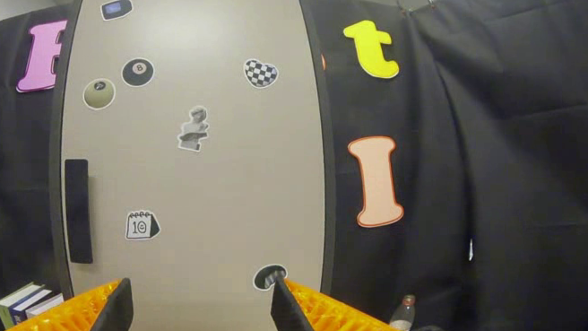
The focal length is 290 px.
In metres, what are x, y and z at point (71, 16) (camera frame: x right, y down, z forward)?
(-0.305, -0.263, 0.286)

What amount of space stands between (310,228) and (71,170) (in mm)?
314

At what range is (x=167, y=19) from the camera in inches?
13.40

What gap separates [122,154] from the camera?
309mm

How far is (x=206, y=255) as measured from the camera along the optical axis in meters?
0.341

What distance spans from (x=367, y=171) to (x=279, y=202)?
0.593 meters

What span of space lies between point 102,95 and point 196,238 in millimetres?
242

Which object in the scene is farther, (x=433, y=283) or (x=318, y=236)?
(x=433, y=283)

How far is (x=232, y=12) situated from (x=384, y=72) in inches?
28.88

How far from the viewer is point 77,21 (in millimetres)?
290

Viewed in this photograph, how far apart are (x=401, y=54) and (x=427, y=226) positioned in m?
0.701

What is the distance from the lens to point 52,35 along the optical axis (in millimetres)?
655

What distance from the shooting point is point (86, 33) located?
11.64 inches

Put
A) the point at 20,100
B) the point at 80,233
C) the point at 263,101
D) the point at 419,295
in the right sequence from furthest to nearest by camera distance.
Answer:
the point at 419,295
the point at 20,100
the point at 263,101
the point at 80,233

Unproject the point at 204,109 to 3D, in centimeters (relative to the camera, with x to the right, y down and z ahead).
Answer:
(-10.9, -8.1, 34.9)

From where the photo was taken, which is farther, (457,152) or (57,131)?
(457,152)

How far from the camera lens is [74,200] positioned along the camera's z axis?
0.263m

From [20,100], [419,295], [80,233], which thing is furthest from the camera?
[419,295]

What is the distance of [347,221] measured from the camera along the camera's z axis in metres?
0.886

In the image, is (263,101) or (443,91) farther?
(443,91)

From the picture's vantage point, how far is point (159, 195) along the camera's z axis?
32.3 cm

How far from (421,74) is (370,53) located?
0.710ft

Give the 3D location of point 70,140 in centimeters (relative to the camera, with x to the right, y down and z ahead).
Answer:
(-27.0, -3.8, 28.4)
